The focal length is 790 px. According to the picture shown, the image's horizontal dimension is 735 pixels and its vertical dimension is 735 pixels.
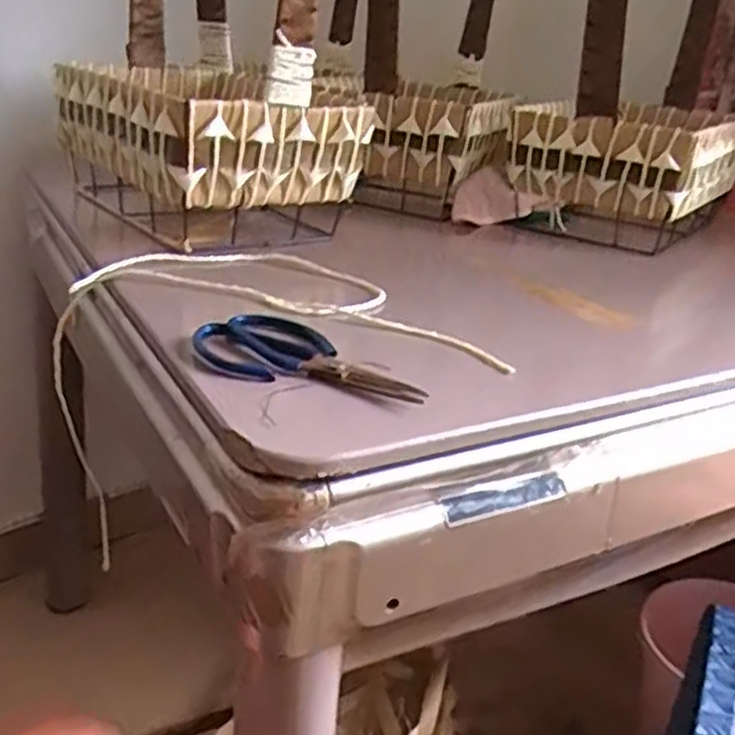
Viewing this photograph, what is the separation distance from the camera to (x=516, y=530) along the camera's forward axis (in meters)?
0.536

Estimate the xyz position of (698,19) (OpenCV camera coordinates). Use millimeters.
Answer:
(495, -521, 1128)

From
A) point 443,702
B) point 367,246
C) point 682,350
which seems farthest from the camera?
point 443,702

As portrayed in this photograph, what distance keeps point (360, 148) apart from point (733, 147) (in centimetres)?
53.4

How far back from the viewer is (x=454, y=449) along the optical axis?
19.15 inches

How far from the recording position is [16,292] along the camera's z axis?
1.380m

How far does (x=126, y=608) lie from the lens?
1.469 metres

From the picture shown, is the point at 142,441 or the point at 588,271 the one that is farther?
the point at 142,441

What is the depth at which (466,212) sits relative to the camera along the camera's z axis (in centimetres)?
102.2

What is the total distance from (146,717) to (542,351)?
966 millimetres

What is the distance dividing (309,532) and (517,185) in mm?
660

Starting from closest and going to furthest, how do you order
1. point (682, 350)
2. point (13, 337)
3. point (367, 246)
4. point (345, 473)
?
point (345, 473) → point (682, 350) → point (367, 246) → point (13, 337)

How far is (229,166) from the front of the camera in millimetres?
736

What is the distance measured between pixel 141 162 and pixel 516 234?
0.487 m

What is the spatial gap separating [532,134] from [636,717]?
903 millimetres

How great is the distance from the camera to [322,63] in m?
1.328

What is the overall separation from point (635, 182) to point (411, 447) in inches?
22.86

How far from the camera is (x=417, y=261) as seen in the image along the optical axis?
3.351ft

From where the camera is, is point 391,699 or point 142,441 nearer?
point 391,699

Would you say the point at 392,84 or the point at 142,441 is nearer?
the point at 392,84

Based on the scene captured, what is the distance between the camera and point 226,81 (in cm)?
106.7

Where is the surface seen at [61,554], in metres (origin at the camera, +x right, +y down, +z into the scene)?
(-0.560, 0.337, 1.484)

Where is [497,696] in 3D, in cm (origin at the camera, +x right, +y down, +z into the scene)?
(21.5, 53.8, 135.4)
